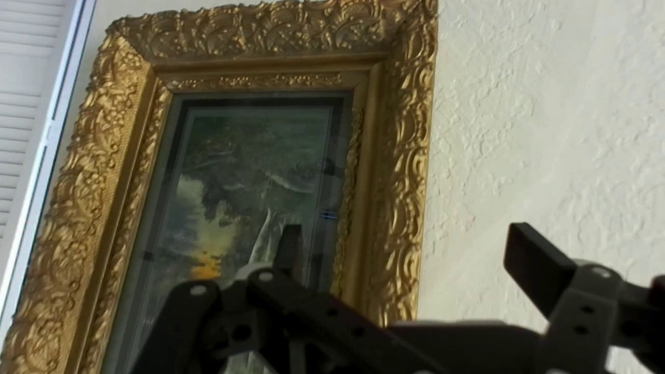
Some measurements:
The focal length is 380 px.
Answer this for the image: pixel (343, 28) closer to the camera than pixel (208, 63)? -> yes
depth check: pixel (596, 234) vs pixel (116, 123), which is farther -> pixel (116, 123)
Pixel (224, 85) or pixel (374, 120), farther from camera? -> pixel (224, 85)
